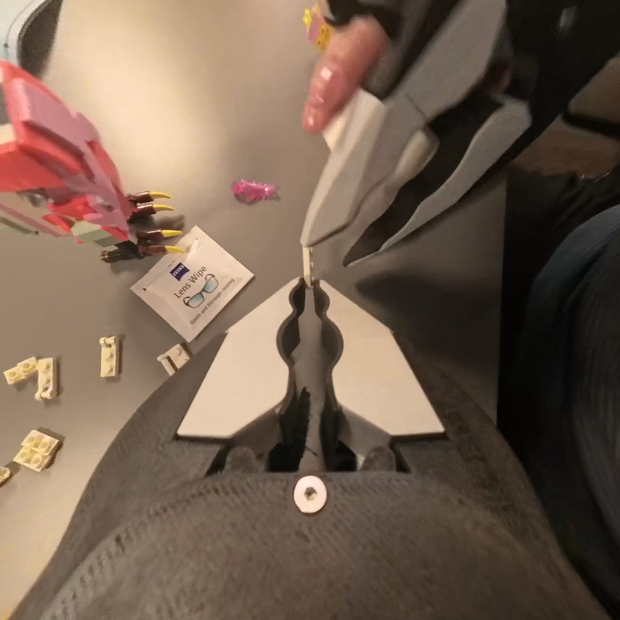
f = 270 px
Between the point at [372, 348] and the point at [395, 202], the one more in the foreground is the point at [372, 348].
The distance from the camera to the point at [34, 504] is 14.6 cm.
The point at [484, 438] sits 6.3 cm from the camera.
